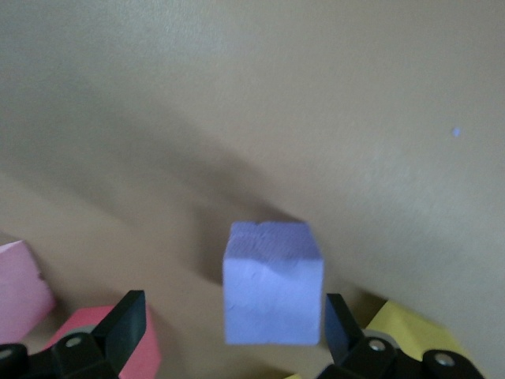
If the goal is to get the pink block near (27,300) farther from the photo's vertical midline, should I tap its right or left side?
right
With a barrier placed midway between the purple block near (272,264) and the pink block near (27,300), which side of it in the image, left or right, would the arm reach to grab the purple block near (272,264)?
right
